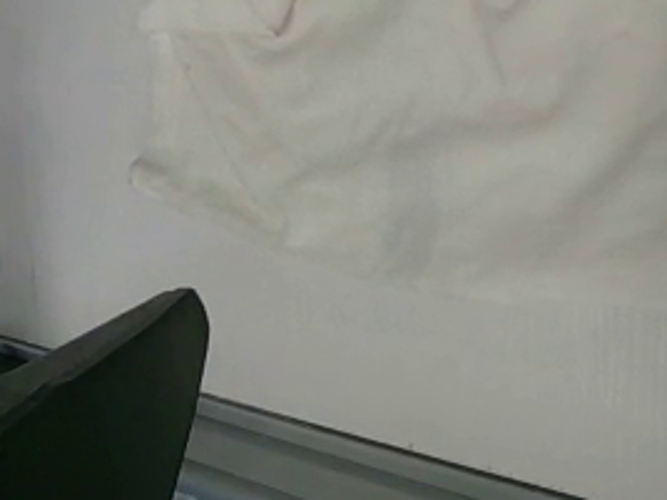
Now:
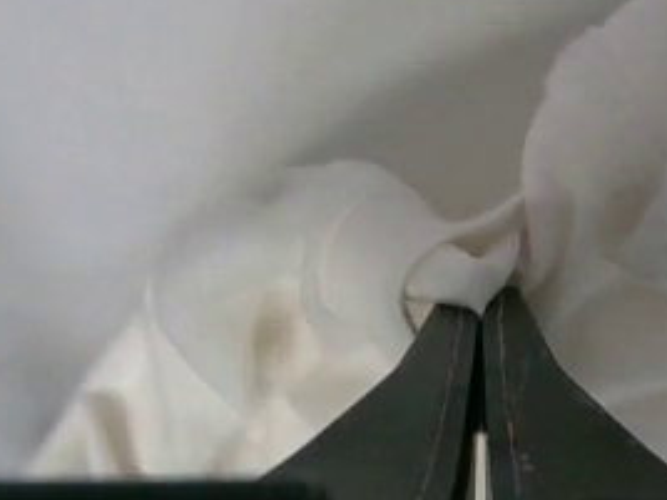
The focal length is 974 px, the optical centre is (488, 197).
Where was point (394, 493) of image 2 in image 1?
on the gripper
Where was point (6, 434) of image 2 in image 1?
[38, 75]
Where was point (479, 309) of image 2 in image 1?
on the gripper
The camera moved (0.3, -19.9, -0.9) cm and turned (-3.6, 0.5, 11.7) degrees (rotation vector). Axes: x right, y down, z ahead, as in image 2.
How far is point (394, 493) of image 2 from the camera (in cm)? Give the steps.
Match in image 1: it moves with the camera, so can't triangulate
Depth ~ 7.3 cm
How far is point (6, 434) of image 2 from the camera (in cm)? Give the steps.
Match in image 1: (38, 75)
Lens distortion: small
With the camera's turn undone = (38, 75) rotated by (3.6, -0.5, -11.7) degrees = (3, 108)
Shift in y = 108 - 434 = -326 px
Pixels from centre = 108 - 197 = -89 px
Depth = (focal length * move down - pixels from centre * move ahead) / shift = (974 * (-19.9) - (-89) * (-0.9)) / (-326) = (-19382.6 - 80.1) / (-326) = -19462.7 / (-326) = 59.7 cm
